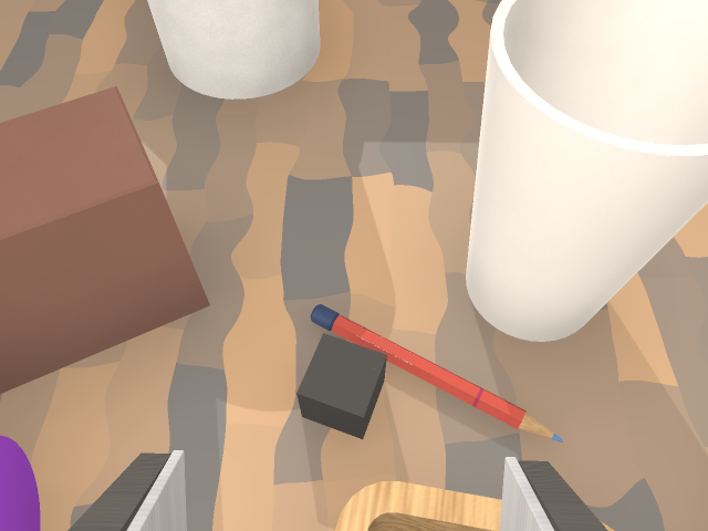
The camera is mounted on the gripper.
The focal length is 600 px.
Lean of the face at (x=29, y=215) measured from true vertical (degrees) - 90°
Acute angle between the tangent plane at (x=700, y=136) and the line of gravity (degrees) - 6°
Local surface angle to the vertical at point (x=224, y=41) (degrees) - 1°
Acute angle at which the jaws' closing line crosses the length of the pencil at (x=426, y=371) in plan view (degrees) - 29°
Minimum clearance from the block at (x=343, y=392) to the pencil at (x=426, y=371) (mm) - 6mm
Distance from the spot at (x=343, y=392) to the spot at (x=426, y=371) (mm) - 34mm
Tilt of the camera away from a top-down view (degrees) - 33°
